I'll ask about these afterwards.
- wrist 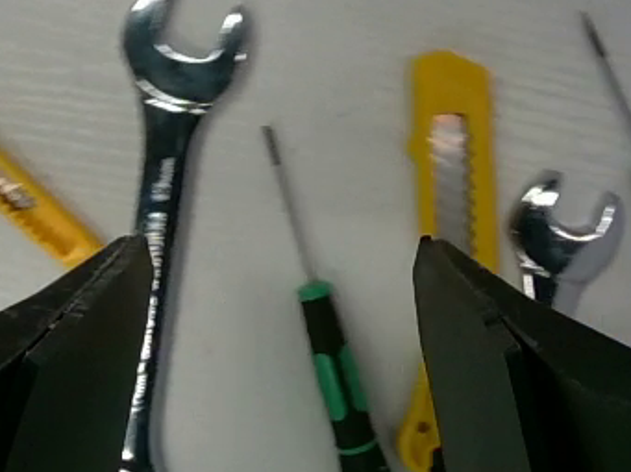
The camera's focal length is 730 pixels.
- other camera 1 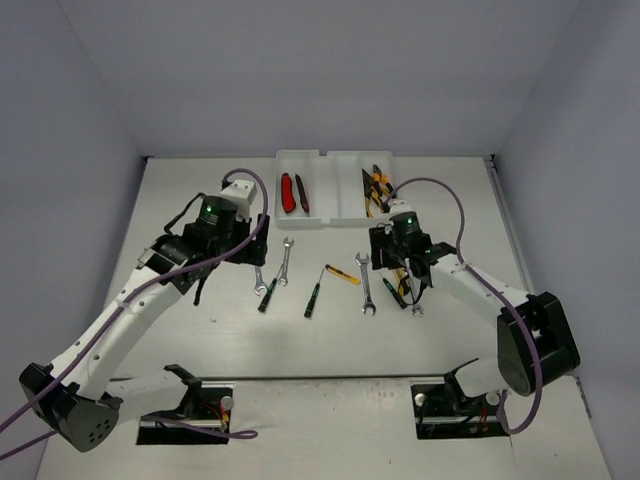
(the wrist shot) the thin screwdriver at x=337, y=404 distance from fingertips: 8.5 cm
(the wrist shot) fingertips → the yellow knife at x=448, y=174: 8.2 cm
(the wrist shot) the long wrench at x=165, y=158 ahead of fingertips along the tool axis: 6.0 cm
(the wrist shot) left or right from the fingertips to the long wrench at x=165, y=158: left
